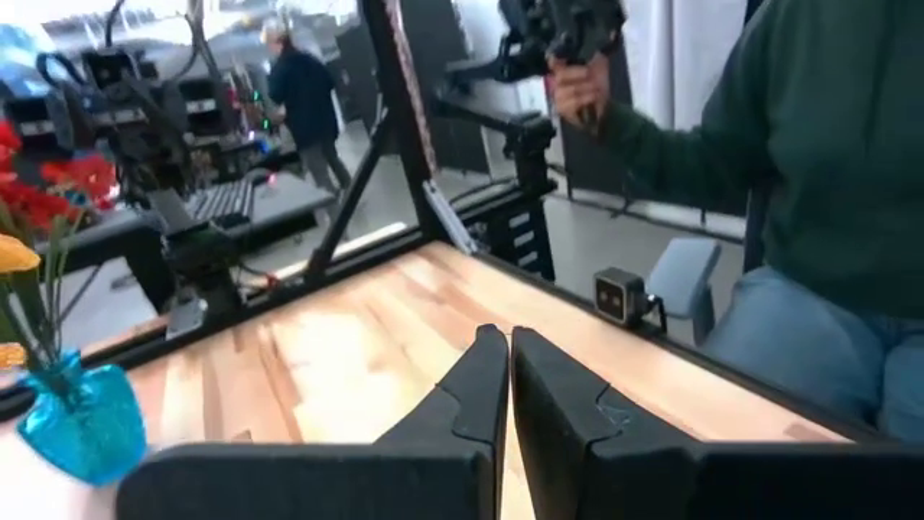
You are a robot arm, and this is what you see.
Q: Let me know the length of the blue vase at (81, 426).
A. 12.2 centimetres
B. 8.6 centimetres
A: A.
